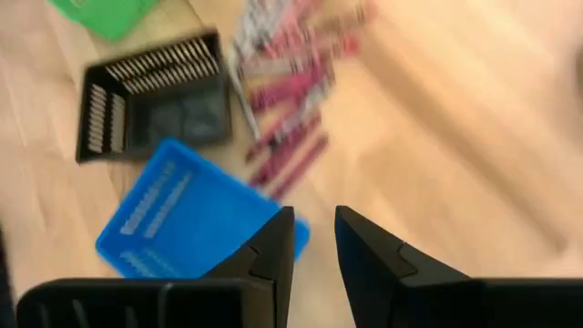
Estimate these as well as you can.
Prompt: In the left-right direction, how far is the black basket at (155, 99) from the fingers, in m? Return JSON. Positive means right.
Response: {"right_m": -0.170}

Prompt: Please estimate the fingertips' distance from the small blue tray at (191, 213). Report lengths in m. Return JSON.
Response: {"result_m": 0.217}

Prompt: How far does the camera sit from the black basket, in m? Return JSON.
Response: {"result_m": 0.346}

